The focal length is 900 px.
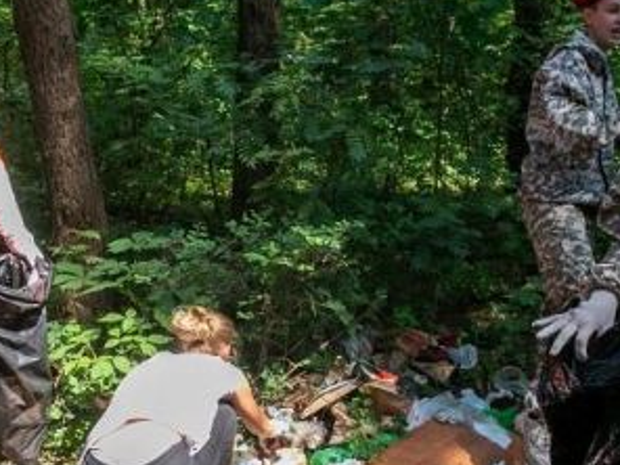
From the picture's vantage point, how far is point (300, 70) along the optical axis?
5.93 m

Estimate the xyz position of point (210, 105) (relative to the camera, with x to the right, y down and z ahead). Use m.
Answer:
(-0.66, -0.83, 6.07)

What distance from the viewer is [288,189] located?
5.68 metres

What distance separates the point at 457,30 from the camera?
580cm

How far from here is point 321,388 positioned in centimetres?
485

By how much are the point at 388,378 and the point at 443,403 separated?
33 centimetres

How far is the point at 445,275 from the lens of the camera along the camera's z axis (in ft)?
18.3

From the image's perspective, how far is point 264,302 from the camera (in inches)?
199

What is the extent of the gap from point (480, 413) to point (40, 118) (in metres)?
2.92

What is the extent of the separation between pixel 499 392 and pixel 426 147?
1.94m

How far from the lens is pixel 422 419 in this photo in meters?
4.59

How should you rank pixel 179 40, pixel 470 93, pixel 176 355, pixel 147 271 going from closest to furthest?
pixel 176 355 < pixel 147 271 < pixel 470 93 < pixel 179 40

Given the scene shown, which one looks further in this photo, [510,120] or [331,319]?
[510,120]

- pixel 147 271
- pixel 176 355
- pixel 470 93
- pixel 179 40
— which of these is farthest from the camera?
pixel 179 40

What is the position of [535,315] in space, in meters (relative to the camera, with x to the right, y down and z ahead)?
(1.31, 0.48, 5.26)

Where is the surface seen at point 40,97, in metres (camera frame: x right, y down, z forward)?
(-1.50, -0.75, 5.11)

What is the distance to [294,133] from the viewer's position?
5609mm

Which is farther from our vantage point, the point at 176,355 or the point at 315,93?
the point at 315,93

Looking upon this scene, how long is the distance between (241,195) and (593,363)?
13.3 feet

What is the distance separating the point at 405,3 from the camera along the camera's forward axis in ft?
18.8

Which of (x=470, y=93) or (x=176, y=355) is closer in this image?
(x=176, y=355)

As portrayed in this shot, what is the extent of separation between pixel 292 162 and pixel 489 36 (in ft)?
4.91

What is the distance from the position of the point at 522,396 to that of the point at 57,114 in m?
3.00
